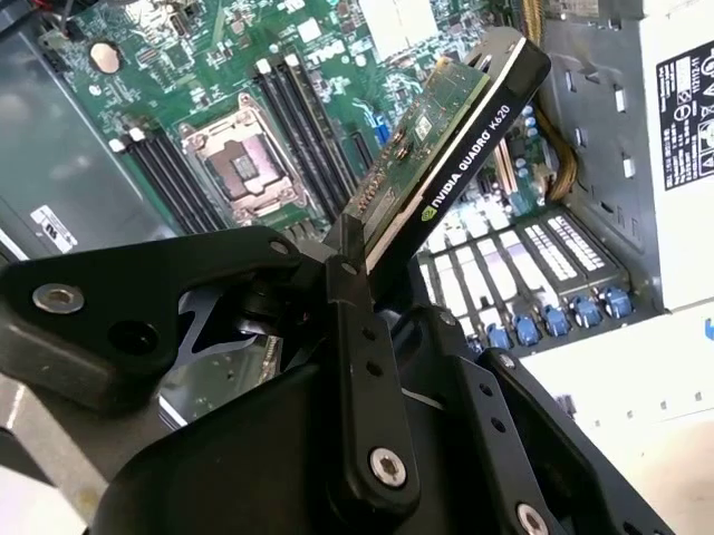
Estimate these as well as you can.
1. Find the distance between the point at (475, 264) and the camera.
About 371 millimetres.
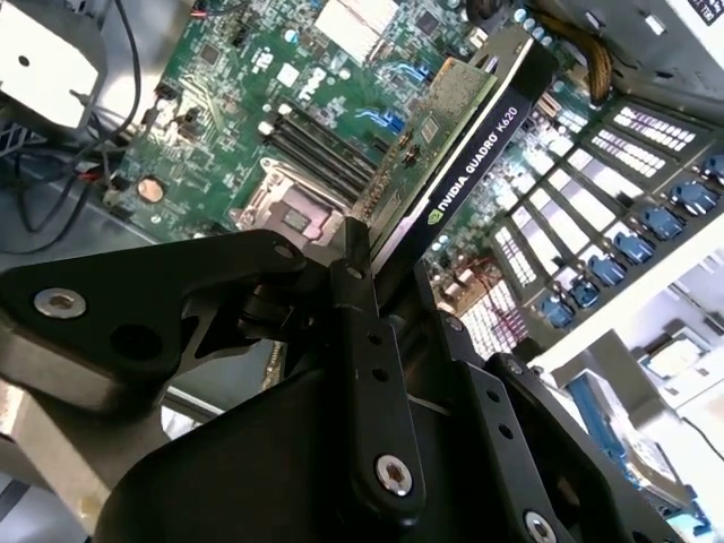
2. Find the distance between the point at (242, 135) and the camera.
About 352 millimetres.
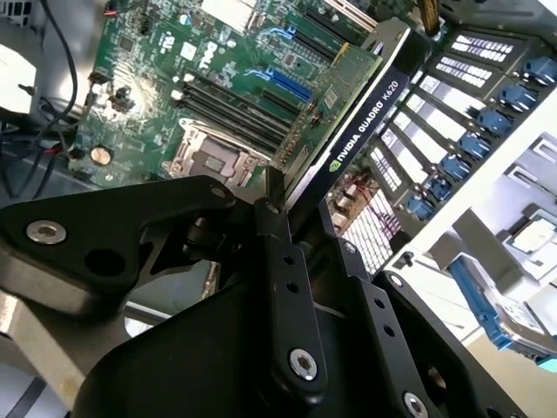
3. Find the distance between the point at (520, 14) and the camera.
About 213 millimetres.
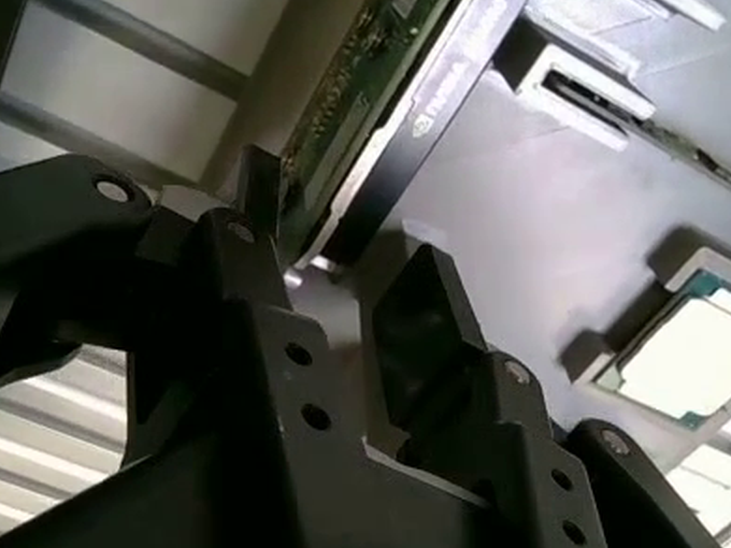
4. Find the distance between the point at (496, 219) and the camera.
About 237 millimetres.
